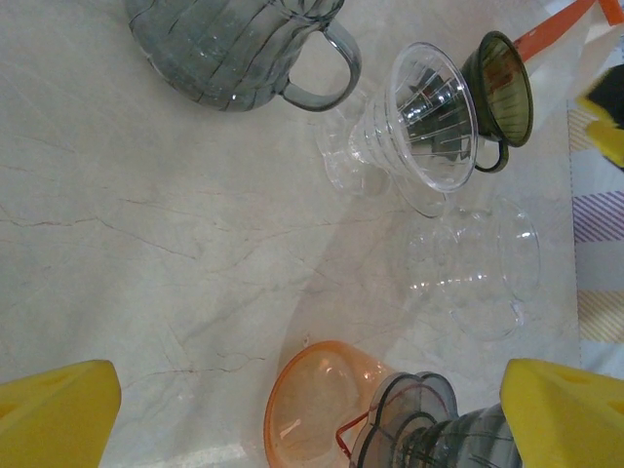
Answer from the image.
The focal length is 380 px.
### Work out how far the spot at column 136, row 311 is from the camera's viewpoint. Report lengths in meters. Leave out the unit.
0.212

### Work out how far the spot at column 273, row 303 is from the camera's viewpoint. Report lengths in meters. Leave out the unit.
0.268

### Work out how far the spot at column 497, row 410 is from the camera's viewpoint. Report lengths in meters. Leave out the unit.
0.170

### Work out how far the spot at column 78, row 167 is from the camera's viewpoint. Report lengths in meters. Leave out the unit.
0.200

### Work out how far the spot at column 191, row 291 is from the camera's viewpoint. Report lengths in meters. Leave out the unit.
0.232

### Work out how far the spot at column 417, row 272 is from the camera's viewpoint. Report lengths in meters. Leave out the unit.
0.373

